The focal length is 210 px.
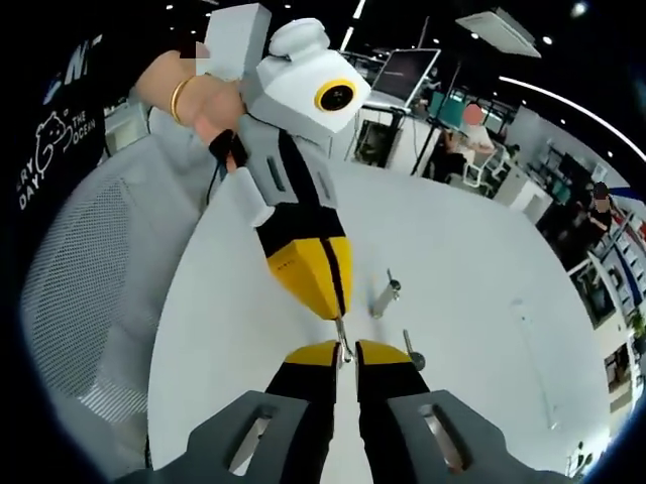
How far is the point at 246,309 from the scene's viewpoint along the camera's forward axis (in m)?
0.221

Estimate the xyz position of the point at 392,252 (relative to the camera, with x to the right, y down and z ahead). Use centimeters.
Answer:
(9.0, 1.1, 33.3)

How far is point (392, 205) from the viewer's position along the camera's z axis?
1.426 ft

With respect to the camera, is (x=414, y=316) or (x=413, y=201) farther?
(x=413, y=201)

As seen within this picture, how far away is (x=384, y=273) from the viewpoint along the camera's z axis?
299 mm

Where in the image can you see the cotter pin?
(343, 338)

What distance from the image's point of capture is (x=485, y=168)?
8.692 ft

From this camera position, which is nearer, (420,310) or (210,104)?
(210,104)

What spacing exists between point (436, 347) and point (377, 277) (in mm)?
128

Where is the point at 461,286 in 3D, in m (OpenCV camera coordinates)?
(0.212, 0.069, 0.310)

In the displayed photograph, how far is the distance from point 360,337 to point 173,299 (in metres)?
0.232

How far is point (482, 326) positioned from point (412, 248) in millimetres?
182

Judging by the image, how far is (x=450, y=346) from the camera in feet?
0.759

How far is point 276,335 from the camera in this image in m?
0.209

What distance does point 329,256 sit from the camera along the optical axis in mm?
130

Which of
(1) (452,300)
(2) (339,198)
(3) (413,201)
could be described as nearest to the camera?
(1) (452,300)

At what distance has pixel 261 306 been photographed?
0.228 metres

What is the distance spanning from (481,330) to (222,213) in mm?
459
